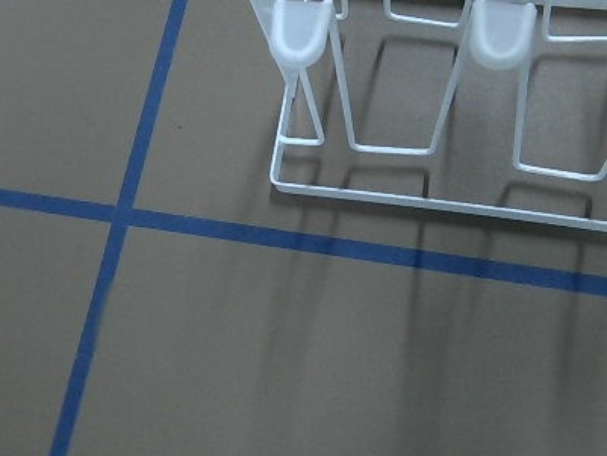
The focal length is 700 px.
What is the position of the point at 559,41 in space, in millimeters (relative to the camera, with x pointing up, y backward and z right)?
(104, -378, 142)

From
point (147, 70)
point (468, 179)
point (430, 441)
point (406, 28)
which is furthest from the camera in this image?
point (147, 70)

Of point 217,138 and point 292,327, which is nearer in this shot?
point 292,327

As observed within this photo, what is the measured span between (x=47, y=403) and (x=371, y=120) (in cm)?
23.1

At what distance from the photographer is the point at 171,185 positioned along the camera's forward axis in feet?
1.318

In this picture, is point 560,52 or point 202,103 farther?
point 202,103

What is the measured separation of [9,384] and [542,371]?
28.1 centimetres

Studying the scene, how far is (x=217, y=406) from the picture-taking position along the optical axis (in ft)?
1.212

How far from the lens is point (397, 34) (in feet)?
1.292

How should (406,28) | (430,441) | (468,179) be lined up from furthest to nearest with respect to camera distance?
(406,28), (468,179), (430,441)

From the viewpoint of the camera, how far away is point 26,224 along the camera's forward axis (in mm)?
412

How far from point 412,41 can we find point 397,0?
0.093 ft

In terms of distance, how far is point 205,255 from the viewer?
1.276 feet

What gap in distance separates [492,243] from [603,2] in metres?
0.149

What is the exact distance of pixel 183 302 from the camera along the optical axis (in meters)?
0.385

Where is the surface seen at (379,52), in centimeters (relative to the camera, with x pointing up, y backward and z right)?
(10.0, -39.3, 4.3)

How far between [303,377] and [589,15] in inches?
9.97

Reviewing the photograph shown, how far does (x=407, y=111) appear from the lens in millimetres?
384

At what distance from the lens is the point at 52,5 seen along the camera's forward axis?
0.444m

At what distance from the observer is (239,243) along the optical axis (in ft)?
1.270

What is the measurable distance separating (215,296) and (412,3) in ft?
0.656

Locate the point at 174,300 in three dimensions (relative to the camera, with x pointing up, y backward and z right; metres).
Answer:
(-0.039, -0.386, -0.069)
